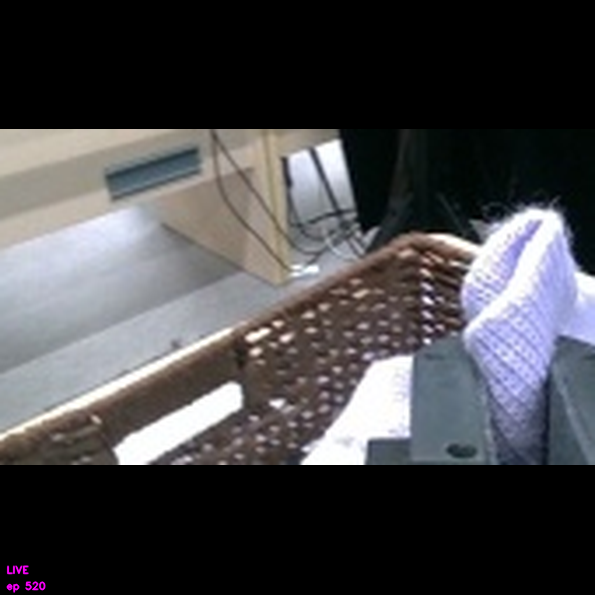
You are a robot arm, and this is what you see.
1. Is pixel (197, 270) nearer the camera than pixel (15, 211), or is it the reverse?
Pixel (15, 211)
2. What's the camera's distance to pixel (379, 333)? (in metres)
0.50 metres
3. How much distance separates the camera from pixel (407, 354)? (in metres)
0.52 metres
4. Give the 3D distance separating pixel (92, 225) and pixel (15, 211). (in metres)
0.87 metres
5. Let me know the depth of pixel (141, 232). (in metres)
2.37 metres
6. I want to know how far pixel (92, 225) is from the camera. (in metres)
2.45 metres
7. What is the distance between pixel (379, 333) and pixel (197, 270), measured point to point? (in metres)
1.66 metres
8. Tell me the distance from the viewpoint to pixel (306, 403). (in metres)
0.47 metres
